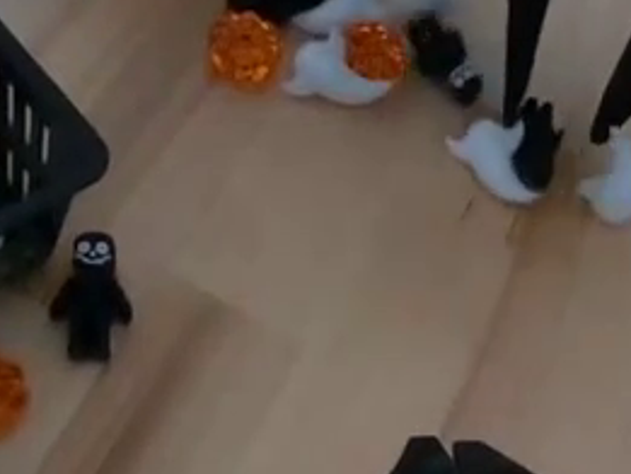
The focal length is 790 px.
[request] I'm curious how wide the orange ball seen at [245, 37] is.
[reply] ~2.3 cm.
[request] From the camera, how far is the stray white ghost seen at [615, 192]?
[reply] ~28.4 cm.
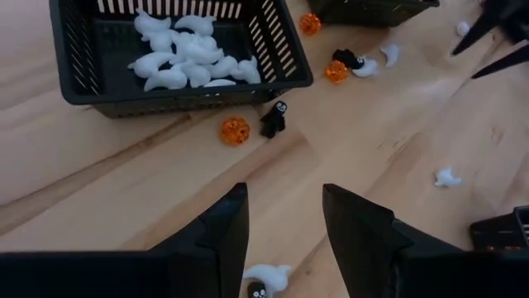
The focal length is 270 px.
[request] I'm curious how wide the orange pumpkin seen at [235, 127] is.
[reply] ~2.3 cm.
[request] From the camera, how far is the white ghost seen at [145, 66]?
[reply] ~19.7 cm.
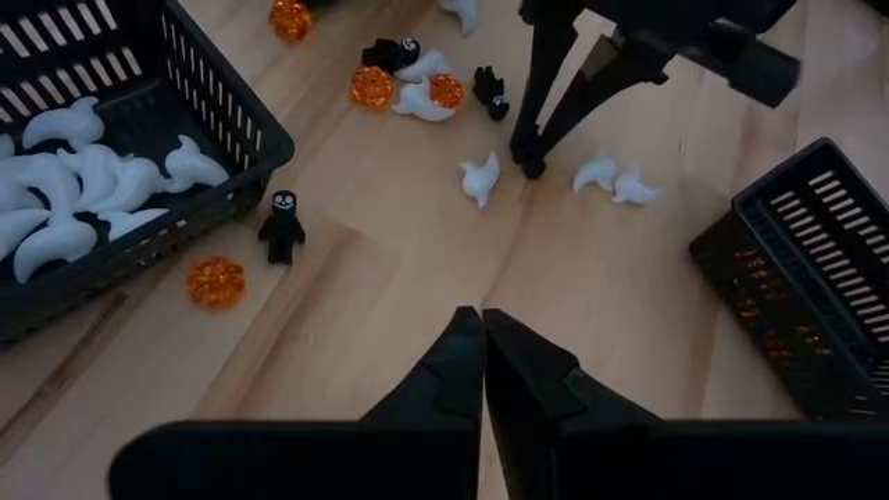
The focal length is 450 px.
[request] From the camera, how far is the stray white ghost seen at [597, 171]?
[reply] ~28.4 cm.
